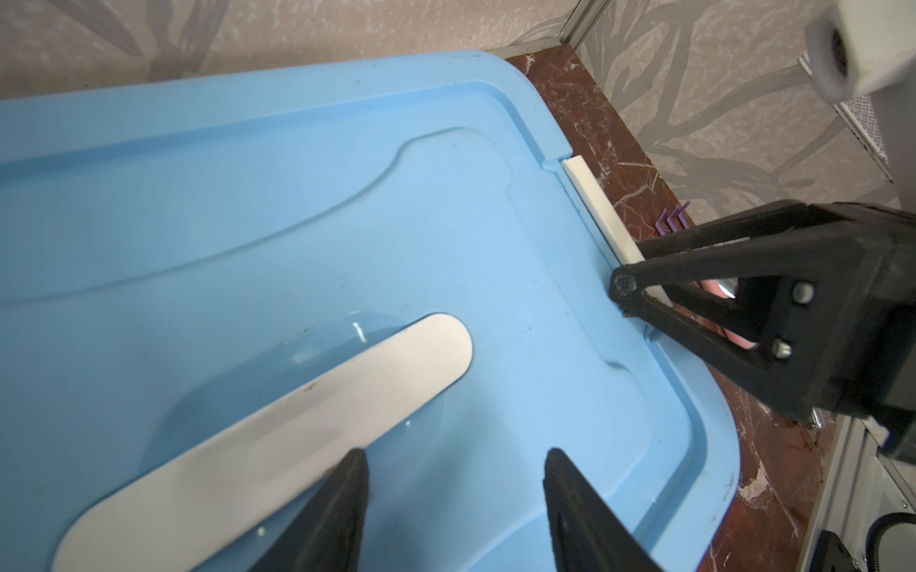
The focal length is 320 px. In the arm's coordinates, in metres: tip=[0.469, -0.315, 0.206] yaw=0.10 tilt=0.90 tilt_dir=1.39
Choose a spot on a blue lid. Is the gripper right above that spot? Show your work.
Blue lid: at (236, 223)
Going straight down, the gripper lands at: (438, 465)
Offset right in the picture ≈ -0.072 m
Offset up in the picture ≈ 0.070 m
Picture right, in the arm's axes = (cos(yaw), sin(yaw)) = (cos(0.10), sin(0.10)) = (0.995, 0.100)
Picture up, in the arm's axes = (-sin(yaw), cos(yaw)) = (-0.100, 0.995)
Move = offset right × picture right + offset up × picture up = -0.072 × (0.995, 0.100) + 0.070 × (-0.100, 0.995) = (-0.079, 0.062) m
Target = tip + move = (0.469, -0.315) + (-0.079, 0.062) = (0.390, -0.253) m
Length of the move = √((-0.079)² + 0.062²) = 0.100 m
Lined up (within 0.02 m)? 0.100 ≥ 0.02, so no
